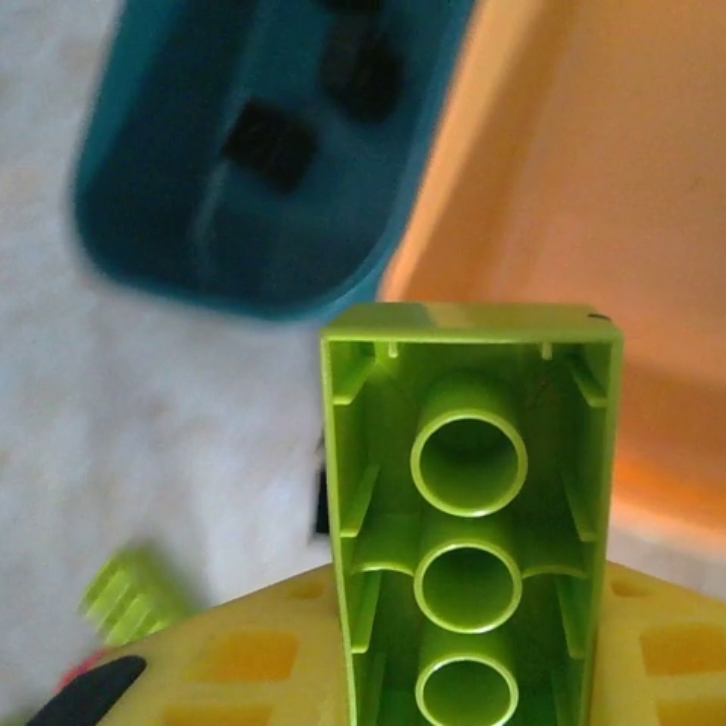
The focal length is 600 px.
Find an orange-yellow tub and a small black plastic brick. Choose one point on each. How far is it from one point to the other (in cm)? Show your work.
Orange-yellow tub: pixel (705, 170), depth ≈ 22.8 cm
Small black plastic brick: pixel (271, 142), depth ≈ 27.2 cm
Difference in the image plane ≈ 18.3 cm
Depth difference = 27.2 - 22.8 = 4.4 cm
Straight-line distance = sqrt(difference in the image plane^2 + depth difference^2) = sqrt(18.3^2 + 4.4^2) = 18.8 cm
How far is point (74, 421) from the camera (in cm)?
32.1
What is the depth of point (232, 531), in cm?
28.0
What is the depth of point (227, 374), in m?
0.293
